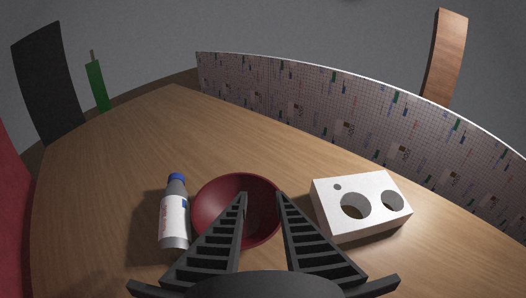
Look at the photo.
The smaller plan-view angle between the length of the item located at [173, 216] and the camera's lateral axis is 74 degrees.
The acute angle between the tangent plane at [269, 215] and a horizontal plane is 45 degrees.
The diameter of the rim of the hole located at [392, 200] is 45 mm.
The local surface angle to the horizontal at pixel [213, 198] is 49 degrees.
